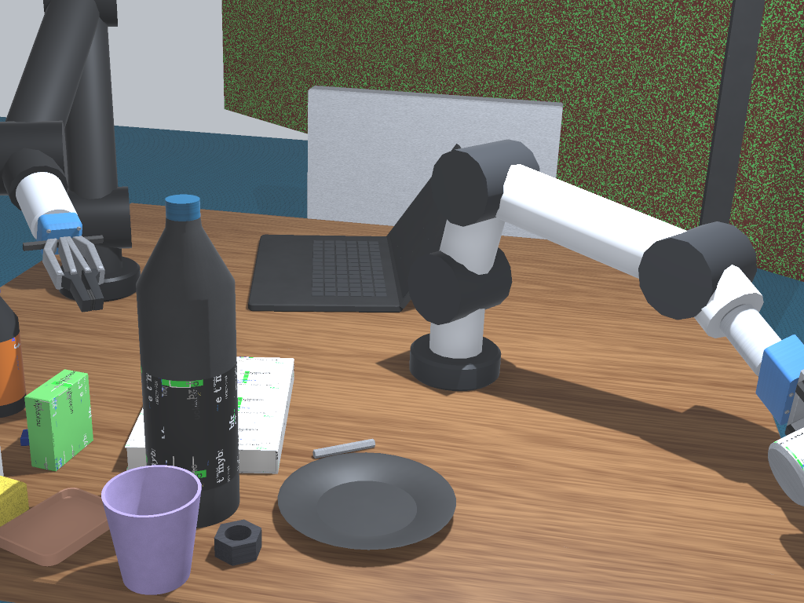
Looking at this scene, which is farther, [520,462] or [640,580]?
[520,462]

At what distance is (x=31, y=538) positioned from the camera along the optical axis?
3.095ft

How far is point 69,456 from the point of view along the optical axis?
1.08 meters

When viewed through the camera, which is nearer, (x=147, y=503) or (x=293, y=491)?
(x=147, y=503)

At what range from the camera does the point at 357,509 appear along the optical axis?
1006mm

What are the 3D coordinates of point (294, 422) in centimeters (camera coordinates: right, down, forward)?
(-12.4, 13.8, 117.8)

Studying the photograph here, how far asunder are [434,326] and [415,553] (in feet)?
1.27

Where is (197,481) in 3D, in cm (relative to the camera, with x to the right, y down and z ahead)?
(-17.8, 15.6, 89.0)

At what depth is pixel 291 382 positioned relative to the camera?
4.073ft

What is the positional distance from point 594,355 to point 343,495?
1.625 feet

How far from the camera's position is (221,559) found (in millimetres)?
928

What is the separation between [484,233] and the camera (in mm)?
1204

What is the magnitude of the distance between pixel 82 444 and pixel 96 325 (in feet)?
1.14

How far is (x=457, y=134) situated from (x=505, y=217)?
5.465ft

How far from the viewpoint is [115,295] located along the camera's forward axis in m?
1.50

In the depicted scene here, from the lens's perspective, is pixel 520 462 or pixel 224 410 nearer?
pixel 224 410

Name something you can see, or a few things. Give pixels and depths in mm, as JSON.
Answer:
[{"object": "laptop", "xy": [346, 265], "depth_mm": 1650}, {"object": "cup", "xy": [156, 538], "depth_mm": 849}]

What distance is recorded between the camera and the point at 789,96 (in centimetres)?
362.3
